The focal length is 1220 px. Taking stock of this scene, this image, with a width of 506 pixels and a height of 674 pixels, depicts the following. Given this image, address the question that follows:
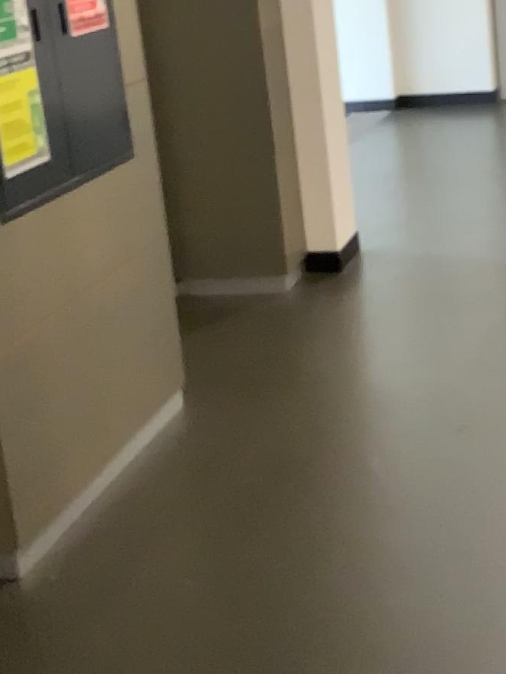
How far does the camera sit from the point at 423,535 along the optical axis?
3.12 m

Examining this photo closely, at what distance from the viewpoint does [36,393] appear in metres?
3.23

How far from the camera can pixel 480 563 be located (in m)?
2.97

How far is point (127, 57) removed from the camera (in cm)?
369

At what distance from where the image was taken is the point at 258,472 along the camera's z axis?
3572mm

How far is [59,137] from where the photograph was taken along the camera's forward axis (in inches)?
130

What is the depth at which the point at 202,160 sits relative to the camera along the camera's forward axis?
194 inches

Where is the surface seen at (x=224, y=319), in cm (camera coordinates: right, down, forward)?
(-11, -7, 483)

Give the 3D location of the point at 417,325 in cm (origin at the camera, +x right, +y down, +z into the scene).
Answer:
(61, -4, 452)

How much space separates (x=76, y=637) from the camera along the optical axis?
9.59ft

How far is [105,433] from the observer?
11.8 ft
